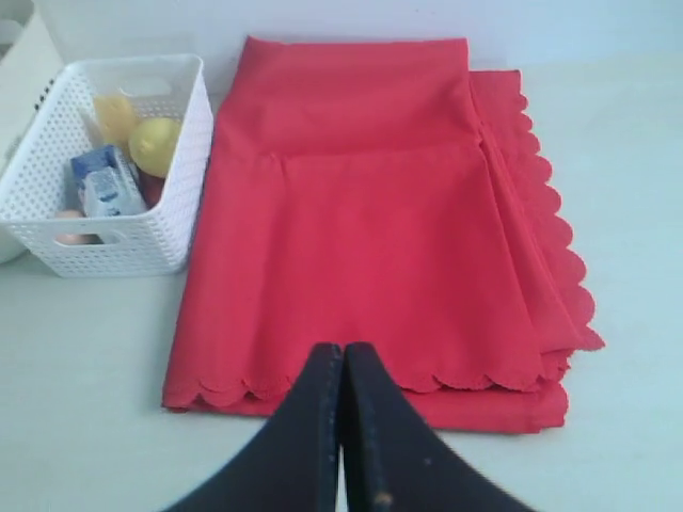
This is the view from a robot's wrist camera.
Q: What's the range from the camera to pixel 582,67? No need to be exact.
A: approx. 61 cm
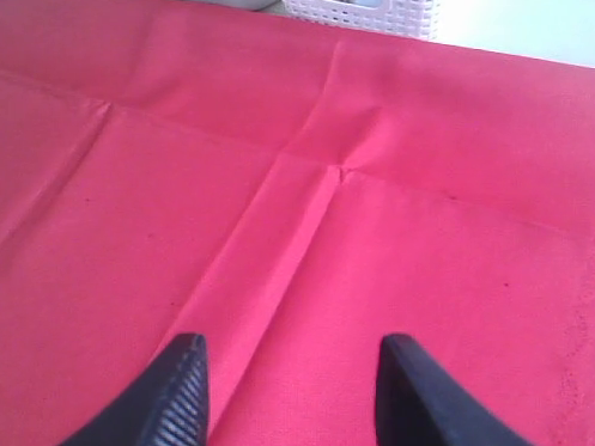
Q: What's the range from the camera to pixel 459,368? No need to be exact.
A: approx. 33 cm
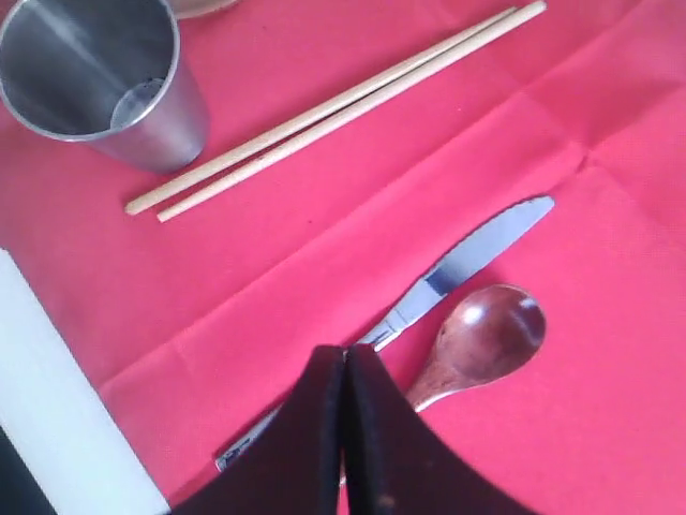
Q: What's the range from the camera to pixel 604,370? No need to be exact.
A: approx. 25 cm
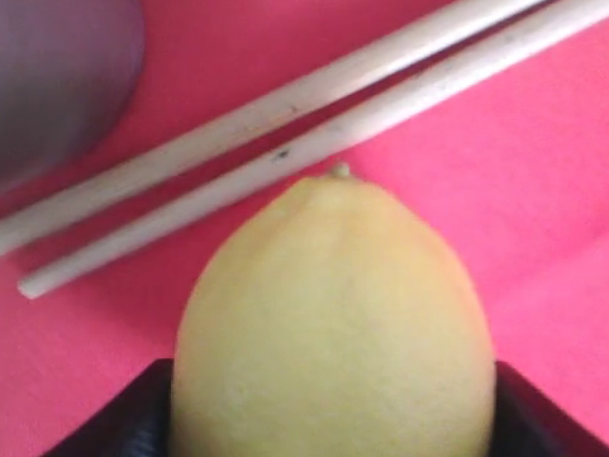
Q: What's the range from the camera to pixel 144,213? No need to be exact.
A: approx. 13 cm
